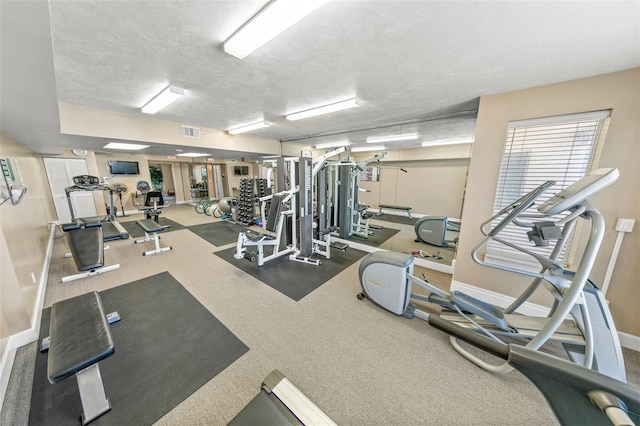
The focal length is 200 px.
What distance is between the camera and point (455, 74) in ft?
6.45

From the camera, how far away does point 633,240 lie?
1.88m

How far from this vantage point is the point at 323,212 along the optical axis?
4480 mm

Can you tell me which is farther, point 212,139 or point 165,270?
point 212,139

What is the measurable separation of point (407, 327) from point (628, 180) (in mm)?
2406

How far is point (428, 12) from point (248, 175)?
34.1 feet

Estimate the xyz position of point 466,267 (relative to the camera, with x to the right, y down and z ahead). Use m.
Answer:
(1.94, 0.72, 2.71)

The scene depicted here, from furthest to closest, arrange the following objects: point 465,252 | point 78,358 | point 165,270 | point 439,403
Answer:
point 165,270 → point 465,252 → point 439,403 → point 78,358

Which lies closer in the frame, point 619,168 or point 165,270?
point 619,168

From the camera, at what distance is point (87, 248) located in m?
3.09

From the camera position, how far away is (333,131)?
4.54m

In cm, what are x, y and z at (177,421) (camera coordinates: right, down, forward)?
(-94, 137, 134)

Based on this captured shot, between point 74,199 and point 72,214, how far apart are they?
2811 millimetres

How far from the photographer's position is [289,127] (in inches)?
169

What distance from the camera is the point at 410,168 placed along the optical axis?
4.44 metres

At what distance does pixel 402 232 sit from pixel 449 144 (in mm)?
2210

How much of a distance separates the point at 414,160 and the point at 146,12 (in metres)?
4.72

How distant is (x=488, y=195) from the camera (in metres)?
2.46

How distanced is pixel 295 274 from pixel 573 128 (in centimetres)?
364

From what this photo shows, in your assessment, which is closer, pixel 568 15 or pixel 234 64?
pixel 568 15

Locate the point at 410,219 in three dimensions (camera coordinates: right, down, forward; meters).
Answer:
(2.06, 0.15, 4.66)

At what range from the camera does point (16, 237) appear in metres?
2.21

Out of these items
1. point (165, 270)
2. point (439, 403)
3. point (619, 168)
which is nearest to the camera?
point (439, 403)
